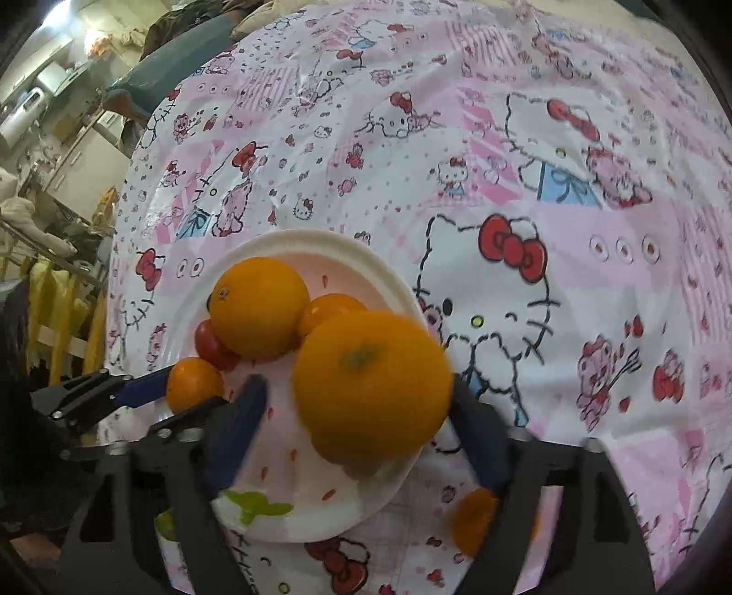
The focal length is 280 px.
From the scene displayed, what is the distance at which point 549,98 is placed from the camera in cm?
15.7

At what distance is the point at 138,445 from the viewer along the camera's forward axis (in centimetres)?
6.5

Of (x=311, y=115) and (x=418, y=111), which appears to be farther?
(x=311, y=115)

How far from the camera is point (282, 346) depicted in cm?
15.7

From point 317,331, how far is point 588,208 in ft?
0.582

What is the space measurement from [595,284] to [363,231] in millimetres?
151

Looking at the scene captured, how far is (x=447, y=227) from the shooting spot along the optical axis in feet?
0.524

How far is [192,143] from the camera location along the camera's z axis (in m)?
0.309

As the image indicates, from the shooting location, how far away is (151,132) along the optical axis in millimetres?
296

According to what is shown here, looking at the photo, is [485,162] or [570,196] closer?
[570,196]

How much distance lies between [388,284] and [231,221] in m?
0.163

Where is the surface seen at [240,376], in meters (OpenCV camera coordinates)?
(-0.081, 0.050, 0.183)

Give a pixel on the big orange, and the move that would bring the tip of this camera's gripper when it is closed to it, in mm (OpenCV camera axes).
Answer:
[372,383], offset (4, -12, -45)

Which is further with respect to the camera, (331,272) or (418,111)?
(418,111)

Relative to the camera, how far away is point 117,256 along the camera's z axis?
314 mm

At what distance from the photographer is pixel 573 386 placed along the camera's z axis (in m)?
0.106

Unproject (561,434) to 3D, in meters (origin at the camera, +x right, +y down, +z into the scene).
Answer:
(0.106, 0.066, 0.104)

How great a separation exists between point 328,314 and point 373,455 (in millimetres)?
74
